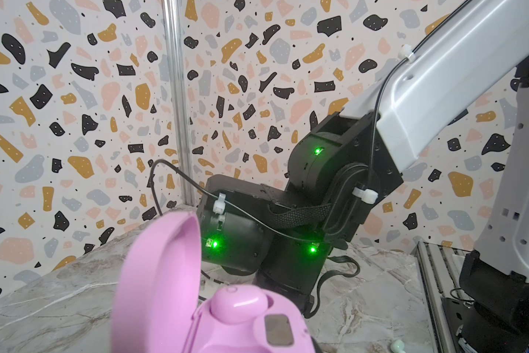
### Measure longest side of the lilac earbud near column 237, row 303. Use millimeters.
Approximately 20 mm

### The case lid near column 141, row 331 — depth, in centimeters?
Approximately 5.8 cm

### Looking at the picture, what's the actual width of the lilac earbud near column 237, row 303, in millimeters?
Approximately 13 mm

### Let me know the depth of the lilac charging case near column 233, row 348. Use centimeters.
Approximately 7.3 cm

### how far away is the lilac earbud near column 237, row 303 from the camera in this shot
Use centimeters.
Approximately 8.5 cm

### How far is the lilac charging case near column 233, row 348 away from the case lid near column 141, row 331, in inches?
Approximately 1.1 in

